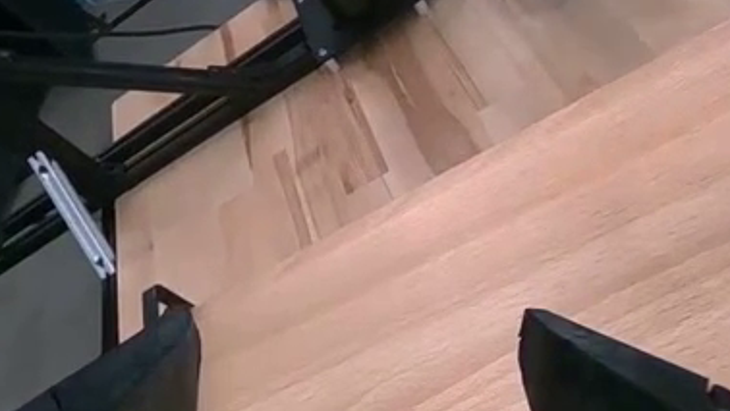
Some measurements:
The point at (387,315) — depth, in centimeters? 30.8 cm
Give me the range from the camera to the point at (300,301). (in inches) 13.2 in
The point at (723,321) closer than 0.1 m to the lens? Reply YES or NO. NO
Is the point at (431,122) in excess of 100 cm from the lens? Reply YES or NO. NO
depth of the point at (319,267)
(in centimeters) 34.2 cm
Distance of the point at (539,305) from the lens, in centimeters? 27.7 cm
